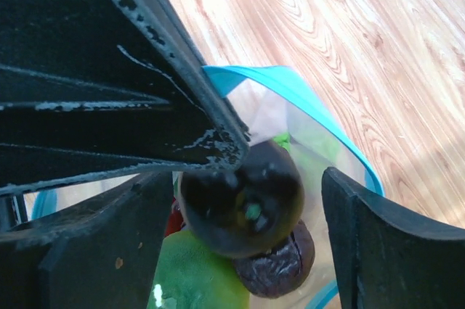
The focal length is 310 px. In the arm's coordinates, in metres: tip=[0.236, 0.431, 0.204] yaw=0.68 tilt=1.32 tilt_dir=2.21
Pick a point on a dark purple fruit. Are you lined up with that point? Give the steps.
Dark purple fruit: at (242, 205)
Spot straight below the gripper: (227, 227)
Offset right in the image ≈ -0.003 m
Offset up in the image ≈ -0.018 m (measured parallel to the ground, though from here the point appears above the landing spot)
Image right, in the arm's axes = (cos(yaw), sin(yaw)) = (cos(0.68), sin(0.68)) = (0.778, 0.629)
Image up, in the arm's axes = (-sin(yaw), cos(yaw)) = (-0.629, 0.778)
Move = offset right × image right + offset up × image up = -0.003 × (0.778, 0.629) + (-0.018) × (-0.629, 0.778) = (0.009, -0.016) m
Goal = tip + move = (0.236, 0.431) + (0.009, -0.016) = (0.245, 0.415) m
Length of the move = √(0.009² + (-0.016)²) = 0.018 m
Lined up (within 0.02 m)? 0.018 < 0.02, so yes
